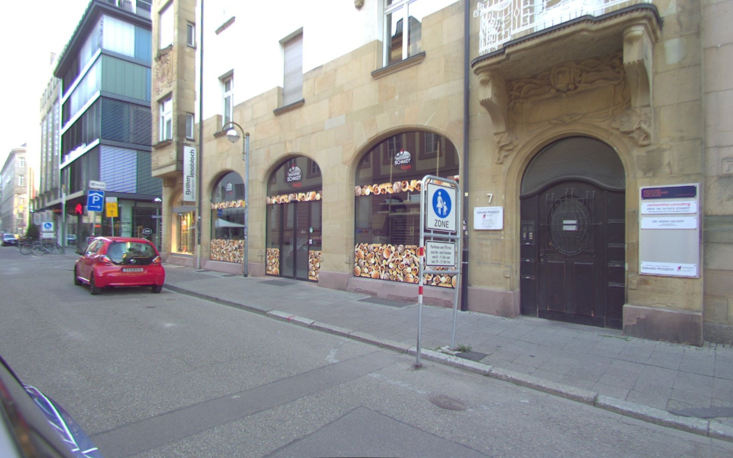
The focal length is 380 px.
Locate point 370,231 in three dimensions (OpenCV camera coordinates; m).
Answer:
(0.26, 0.10, 9.99)

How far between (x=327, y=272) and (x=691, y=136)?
7433mm

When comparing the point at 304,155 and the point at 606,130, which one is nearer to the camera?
the point at 606,130

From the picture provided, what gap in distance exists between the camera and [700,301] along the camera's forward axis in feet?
16.0

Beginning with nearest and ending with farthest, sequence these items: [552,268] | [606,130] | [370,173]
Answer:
[606,130], [552,268], [370,173]

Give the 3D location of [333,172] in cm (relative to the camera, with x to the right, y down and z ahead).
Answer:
(-71, -138, 982)

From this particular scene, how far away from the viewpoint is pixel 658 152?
516 centimetres

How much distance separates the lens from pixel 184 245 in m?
18.0

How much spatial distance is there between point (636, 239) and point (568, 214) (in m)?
1.09

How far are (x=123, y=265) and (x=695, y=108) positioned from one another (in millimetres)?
11563

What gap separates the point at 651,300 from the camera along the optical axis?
5.21 metres

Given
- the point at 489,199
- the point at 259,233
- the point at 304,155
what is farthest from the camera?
the point at 259,233

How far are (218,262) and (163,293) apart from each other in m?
4.28

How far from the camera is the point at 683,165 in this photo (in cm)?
500

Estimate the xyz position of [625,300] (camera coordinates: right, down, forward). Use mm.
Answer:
(3926, 1045, 5646)

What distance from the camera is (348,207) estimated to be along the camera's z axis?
30.9 feet

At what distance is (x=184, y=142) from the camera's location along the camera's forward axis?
15.6m

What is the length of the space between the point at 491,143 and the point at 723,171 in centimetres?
313

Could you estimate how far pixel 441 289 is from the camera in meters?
7.66

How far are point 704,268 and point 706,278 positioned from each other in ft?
0.46

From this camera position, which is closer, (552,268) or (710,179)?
(710,179)

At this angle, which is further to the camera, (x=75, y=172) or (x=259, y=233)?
(x=75, y=172)

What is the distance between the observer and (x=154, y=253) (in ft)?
33.7
